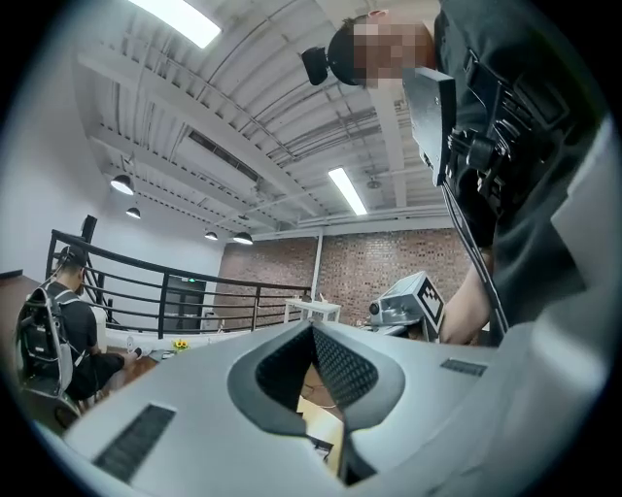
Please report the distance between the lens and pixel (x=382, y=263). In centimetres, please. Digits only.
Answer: 418
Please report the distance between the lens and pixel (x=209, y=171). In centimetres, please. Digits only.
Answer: 274
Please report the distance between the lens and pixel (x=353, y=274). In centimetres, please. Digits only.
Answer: 450
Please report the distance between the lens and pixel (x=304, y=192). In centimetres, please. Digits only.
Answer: 373
